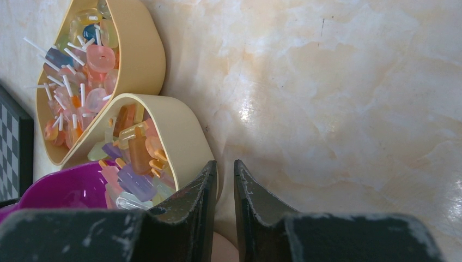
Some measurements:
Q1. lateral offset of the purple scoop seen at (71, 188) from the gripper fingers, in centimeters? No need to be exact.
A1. Left 13 centimeters

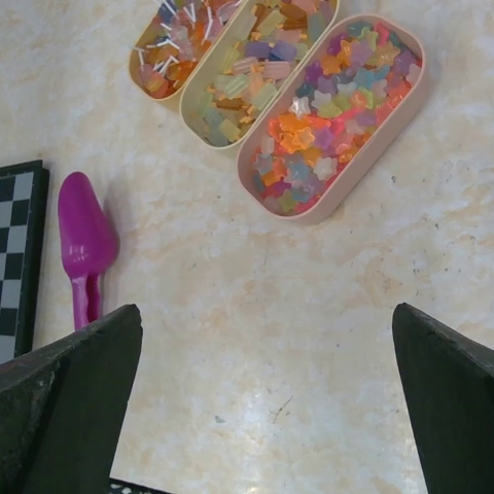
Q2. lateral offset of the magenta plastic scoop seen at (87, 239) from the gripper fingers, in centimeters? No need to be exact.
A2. Left 20 centimeters

